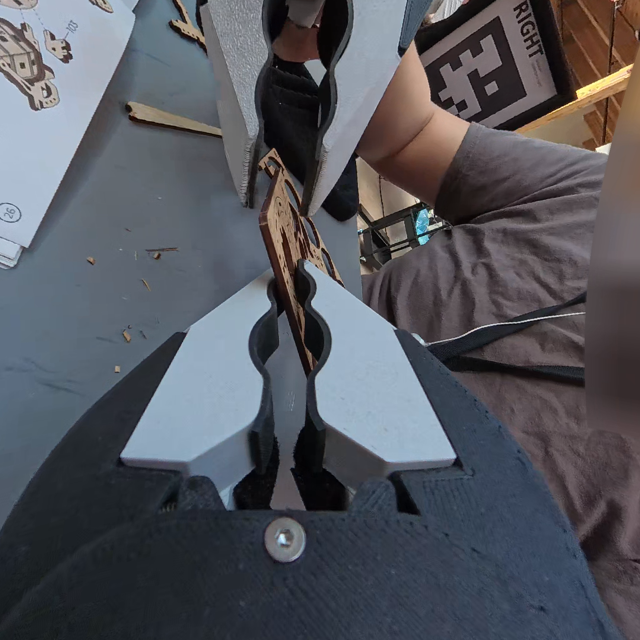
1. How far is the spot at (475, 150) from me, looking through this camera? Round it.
38 cm
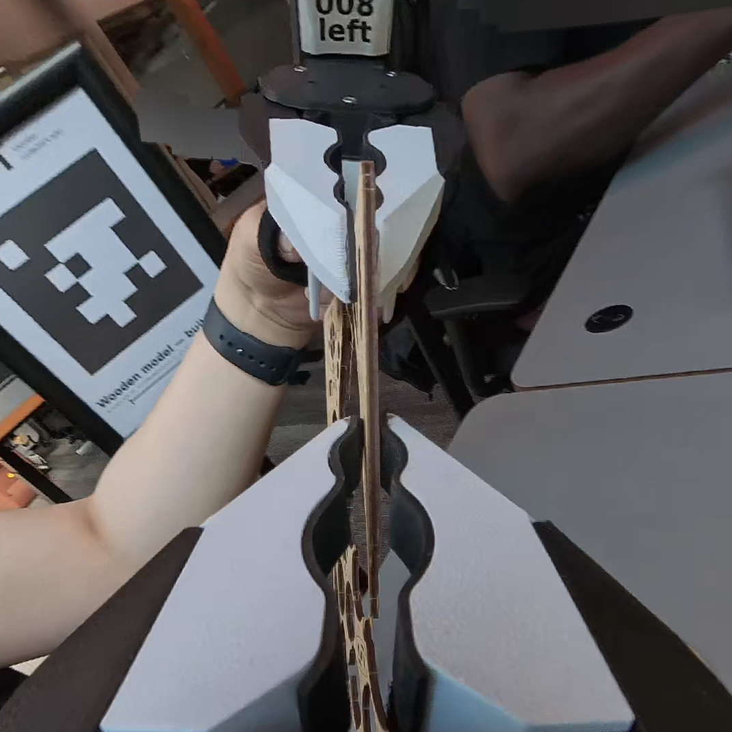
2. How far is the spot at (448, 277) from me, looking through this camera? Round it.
98 cm
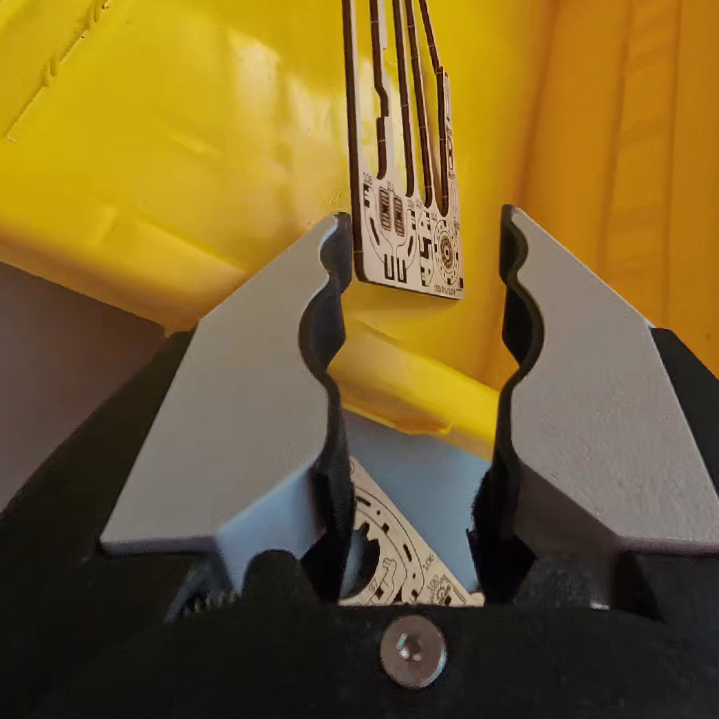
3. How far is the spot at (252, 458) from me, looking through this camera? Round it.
8 cm
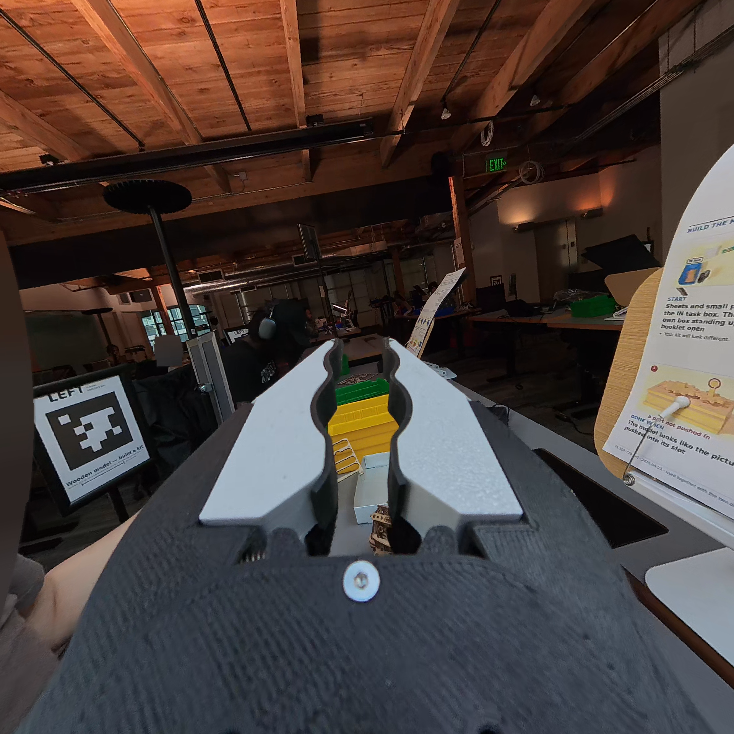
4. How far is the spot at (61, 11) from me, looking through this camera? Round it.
211 cm
